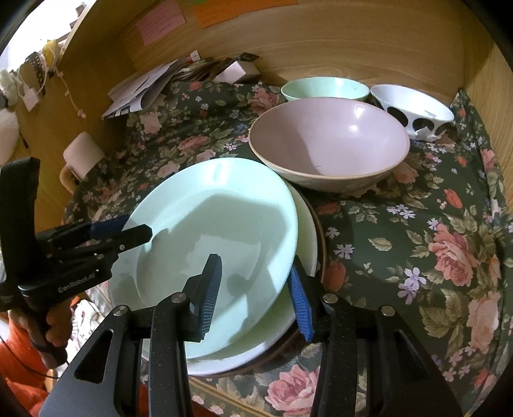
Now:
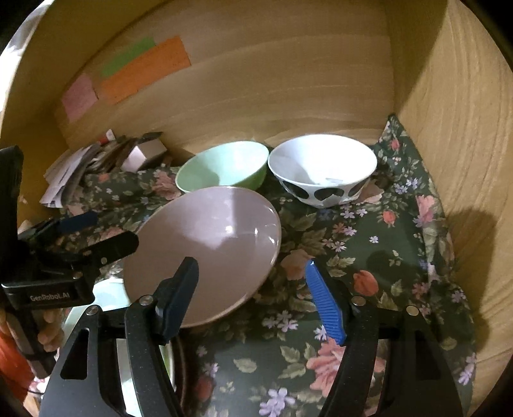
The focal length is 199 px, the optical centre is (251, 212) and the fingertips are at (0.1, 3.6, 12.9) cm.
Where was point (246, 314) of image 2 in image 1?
[371, 202]
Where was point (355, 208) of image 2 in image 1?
[437, 146]
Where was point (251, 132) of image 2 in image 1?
[347, 71]
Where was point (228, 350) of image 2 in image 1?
[361, 230]
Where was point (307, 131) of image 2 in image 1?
[395, 82]
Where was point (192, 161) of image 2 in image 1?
[292, 83]
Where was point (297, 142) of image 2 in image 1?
[390, 86]
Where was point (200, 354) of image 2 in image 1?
[332, 236]
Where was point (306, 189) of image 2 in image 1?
[408, 116]
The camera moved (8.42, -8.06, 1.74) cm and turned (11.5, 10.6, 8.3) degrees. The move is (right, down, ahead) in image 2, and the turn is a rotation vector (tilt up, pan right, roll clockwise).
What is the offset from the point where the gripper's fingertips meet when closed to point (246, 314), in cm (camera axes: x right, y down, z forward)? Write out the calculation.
In image 1: (371, 202)
Lens distortion: too large to triangulate
Estimated depth ≈ 16.0 cm
Right of the camera ≈ -0.4 cm
Down from the camera ≈ 9.0 cm
From the fingertips = (right, down, depth) − fingertips = (-0.4, 9.0, 16.0) − (0.1, 3.6, 12.9) = (-0.5, 5.4, 3.1) cm
Is that point where the fingertips would close? no
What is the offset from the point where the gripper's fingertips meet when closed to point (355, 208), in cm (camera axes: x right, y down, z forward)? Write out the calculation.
In image 1: (437, 146)
Lens distortion: too large to triangulate
Estimated depth ≈ 21.5 cm
Right of the camera ≈ 12.5 cm
Down from the camera ≈ -0.5 cm
From the fingertips = (right, down, depth) − fingertips = (12.5, -0.5, 21.5) − (0.1, 3.6, 12.9) = (12.4, -4.1, 8.6) cm
Is that point where the fingertips would close? no
